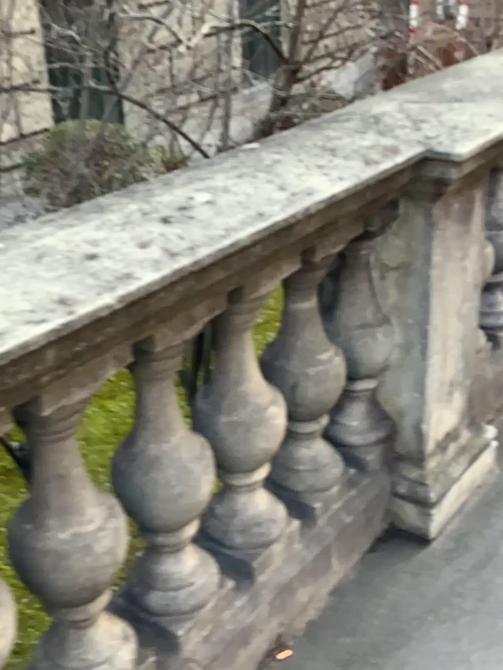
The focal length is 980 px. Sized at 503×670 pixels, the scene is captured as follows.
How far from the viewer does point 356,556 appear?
7.92 feet

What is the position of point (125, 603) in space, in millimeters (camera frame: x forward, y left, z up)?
(1848, 239, -508)

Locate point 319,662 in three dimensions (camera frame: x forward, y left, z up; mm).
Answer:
(2127, -147, -709)

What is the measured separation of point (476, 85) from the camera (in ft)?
8.35

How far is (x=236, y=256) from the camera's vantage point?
1597 mm

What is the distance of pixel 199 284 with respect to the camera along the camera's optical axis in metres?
1.59

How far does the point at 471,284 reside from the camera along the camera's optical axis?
283 cm

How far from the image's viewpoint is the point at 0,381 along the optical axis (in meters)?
1.25

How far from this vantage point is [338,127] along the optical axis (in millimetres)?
2183

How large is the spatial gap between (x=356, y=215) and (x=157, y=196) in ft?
1.47

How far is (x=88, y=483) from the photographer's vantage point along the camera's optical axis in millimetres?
2007

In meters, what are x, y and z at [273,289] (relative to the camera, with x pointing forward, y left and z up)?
(2.04, -0.05, 0.10)

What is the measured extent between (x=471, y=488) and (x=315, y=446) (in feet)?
2.32

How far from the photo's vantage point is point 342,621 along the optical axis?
7.37ft
